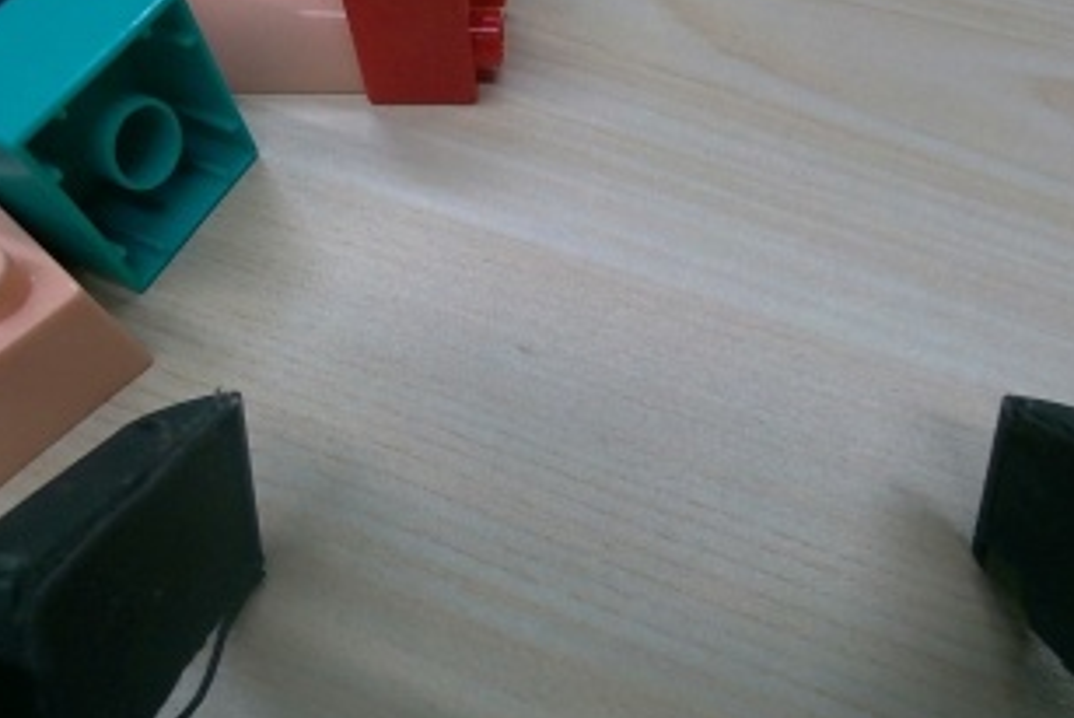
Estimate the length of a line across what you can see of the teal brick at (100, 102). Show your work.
Real size ≈ 3.6 cm
Edge pixels: (9, 205), (188, 3)
Apparent size = √((188 − 9)² + (205 − 3)²) = 270 px
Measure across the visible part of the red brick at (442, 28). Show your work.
Real size ≈ 2.4 cm
Edge pixels: (351, 28), (502, 28)
Apparent size = 502 − 351 = 151 px
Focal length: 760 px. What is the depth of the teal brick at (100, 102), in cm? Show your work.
Depth = focal length × real size / apparent size = 760 × 3.6 / 270 = 10.1 cm
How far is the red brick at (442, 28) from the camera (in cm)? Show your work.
Depth = focal length × real size / apparent size = 760 × 2.4 / 151 = 12.1 cm
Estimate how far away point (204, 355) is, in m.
0.112
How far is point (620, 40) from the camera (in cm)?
14.2
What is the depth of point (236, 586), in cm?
7.9
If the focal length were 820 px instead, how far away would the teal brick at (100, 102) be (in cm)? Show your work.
Depth = focal length × real size / apparent size = 820 × 3.6 / 270 = 10.9 cm
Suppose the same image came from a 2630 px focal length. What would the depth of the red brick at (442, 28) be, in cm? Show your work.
Depth = focal length × real size / apparent size = 2630 × 2.4 / 151 = 41.8 cm
